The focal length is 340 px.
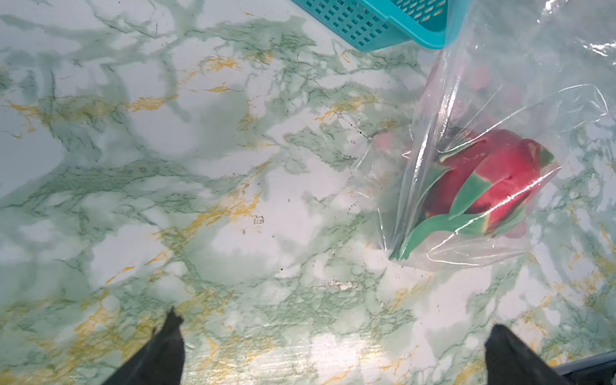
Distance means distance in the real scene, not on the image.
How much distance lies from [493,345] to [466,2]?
0.905ft

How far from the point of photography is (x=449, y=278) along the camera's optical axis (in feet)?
1.211

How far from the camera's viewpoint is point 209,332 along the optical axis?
281 millimetres

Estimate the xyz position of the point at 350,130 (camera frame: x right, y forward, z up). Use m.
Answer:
(0.045, 0.339, 0.062)

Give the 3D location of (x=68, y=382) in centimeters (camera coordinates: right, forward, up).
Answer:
(-15.7, 24.9, -11.5)

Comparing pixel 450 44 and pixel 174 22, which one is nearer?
pixel 450 44

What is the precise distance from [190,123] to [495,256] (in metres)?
0.351

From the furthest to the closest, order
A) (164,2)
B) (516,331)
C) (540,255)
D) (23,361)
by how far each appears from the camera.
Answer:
1. (540,255)
2. (516,331)
3. (164,2)
4. (23,361)

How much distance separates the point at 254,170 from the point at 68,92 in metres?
0.148

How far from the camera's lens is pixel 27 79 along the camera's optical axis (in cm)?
24.9

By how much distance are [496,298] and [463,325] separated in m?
0.059

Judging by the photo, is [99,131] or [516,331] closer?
[99,131]

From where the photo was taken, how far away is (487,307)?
38.5 centimetres

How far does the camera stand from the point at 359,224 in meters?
0.334

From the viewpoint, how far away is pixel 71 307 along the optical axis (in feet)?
0.824

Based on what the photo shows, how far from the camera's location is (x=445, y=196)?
316 mm

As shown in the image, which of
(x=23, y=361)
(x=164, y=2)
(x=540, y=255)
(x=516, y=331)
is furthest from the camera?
(x=540, y=255)

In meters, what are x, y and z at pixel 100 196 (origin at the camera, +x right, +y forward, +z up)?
(-0.152, 0.261, 0.000)

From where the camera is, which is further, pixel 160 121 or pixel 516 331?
pixel 516 331

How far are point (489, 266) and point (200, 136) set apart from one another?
1.136 feet

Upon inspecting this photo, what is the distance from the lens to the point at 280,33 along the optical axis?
1.049ft

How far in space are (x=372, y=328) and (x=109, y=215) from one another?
9.56 inches

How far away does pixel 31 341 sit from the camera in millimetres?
243
